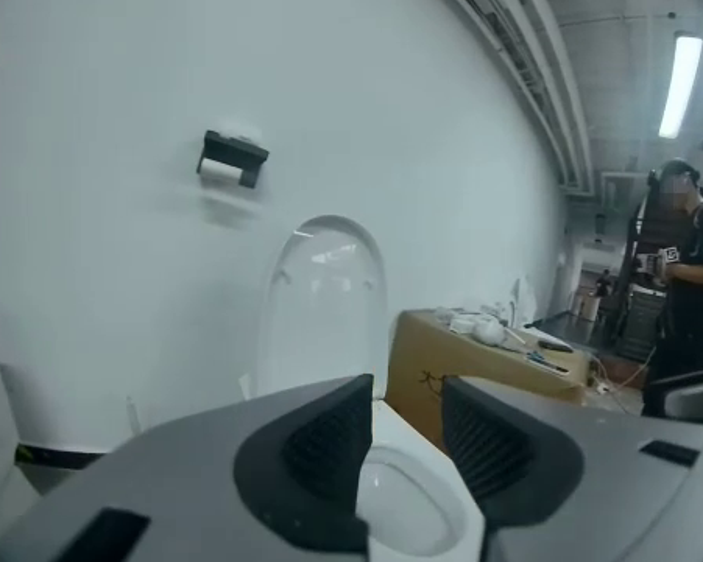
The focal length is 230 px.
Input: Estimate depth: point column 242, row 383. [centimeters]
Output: around 58.9 centimeters
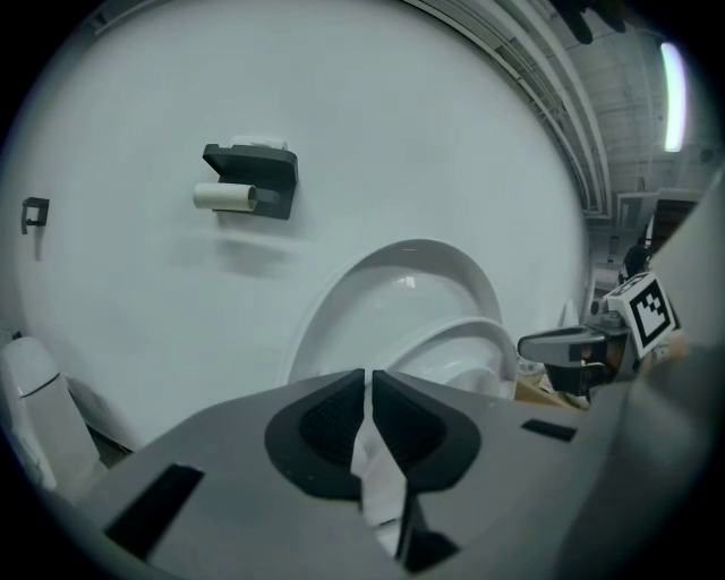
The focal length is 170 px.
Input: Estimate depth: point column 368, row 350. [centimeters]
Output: around 18.8 centimeters
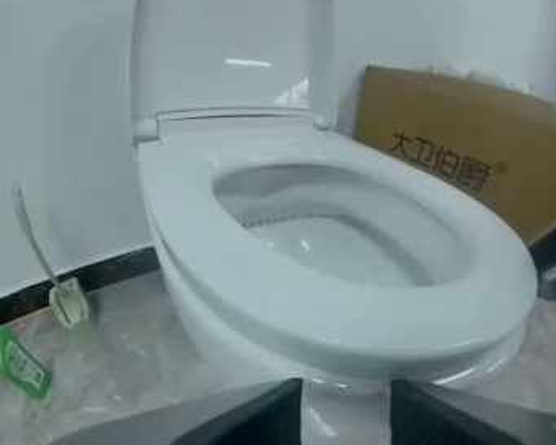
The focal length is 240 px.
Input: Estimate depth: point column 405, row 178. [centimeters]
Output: around 32.0 centimeters
